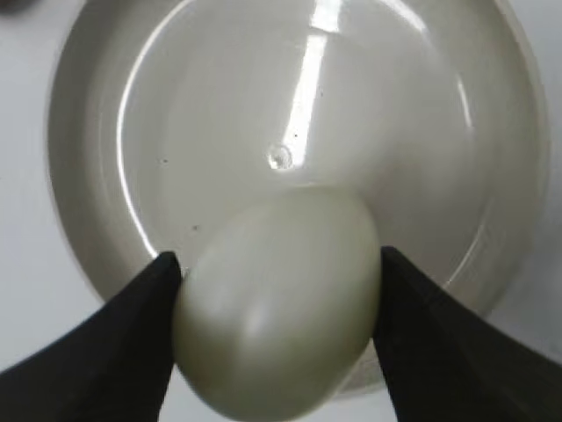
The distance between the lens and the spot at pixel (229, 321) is 9.3cm.
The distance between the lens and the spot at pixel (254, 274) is 9.7cm.
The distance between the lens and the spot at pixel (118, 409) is 7.6cm.
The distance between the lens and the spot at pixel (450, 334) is 7.8cm.
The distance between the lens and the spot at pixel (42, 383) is 6.5cm.
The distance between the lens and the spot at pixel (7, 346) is 27.7cm.
